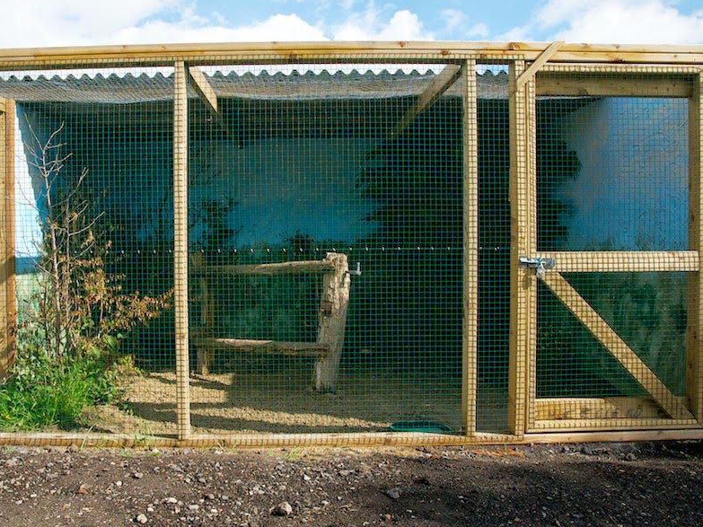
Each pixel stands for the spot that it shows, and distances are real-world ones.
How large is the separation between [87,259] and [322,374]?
215cm

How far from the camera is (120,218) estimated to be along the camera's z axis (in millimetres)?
5547

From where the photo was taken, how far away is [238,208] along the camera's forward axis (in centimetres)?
624

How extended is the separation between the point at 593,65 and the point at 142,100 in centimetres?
338

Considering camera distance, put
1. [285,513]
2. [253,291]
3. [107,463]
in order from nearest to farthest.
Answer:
[285,513] → [107,463] → [253,291]

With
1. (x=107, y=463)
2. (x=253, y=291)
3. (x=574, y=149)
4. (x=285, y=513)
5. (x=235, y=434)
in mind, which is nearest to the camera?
(x=285, y=513)

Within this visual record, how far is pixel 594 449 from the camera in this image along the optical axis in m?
3.79

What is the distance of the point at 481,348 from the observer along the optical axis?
5.71m

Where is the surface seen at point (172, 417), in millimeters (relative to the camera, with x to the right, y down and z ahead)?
(-1301, 1123, 4379)

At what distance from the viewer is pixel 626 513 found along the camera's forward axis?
288cm

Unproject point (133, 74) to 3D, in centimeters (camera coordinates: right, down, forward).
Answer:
(-153, -133, 419)

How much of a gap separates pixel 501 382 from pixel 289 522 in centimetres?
315

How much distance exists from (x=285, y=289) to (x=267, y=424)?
1883 millimetres

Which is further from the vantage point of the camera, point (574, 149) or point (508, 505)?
point (574, 149)

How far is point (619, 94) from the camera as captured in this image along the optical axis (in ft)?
12.8

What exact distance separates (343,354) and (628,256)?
2.68 metres

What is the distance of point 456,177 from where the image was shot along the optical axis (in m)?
5.86

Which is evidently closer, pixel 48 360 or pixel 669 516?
pixel 669 516

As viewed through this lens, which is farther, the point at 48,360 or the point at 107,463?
the point at 48,360

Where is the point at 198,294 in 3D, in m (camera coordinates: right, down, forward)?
(-1.47, 0.30, 5.80)

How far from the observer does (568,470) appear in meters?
3.34

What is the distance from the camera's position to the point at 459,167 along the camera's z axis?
227 inches

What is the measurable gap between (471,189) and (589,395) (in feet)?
7.37
